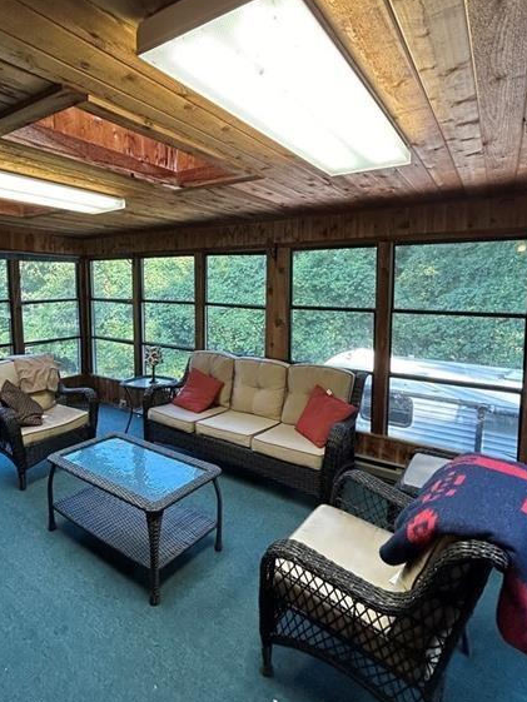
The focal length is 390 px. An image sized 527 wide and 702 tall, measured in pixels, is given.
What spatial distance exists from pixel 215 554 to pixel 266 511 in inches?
24.4

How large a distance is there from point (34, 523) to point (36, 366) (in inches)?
68.2

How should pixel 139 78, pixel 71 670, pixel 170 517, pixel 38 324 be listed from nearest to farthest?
pixel 139 78
pixel 71 670
pixel 170 517
pixel 38 324

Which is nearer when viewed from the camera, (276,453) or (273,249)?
(276,453)

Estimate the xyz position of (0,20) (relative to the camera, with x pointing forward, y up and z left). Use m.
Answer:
(0.89, 0.87, 0.69)

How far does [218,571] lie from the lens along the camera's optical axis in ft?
8.39

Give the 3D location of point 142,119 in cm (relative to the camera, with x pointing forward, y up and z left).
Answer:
(147, 95, 50)

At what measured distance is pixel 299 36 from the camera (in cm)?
88

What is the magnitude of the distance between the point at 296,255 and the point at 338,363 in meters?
1.19

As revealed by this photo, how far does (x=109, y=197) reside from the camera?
2804 millimetres

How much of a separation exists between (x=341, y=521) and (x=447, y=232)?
243 cm

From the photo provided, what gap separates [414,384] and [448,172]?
1911 mm

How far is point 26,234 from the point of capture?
4916 millimetres

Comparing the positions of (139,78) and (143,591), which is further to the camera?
(143,591)

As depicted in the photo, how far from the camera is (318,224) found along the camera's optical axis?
3857mm

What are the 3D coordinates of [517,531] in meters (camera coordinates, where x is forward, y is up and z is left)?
(1.39, -0.56, -0.80)

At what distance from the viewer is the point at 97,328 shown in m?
5.93

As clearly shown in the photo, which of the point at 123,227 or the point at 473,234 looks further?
the point at 123,227

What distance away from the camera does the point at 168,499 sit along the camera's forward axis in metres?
2.39

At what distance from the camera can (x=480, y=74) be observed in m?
1.21

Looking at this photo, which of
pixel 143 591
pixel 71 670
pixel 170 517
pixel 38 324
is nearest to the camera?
pixel 71 670

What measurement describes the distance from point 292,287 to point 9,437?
299 centimetres

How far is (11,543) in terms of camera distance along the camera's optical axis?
2673mm
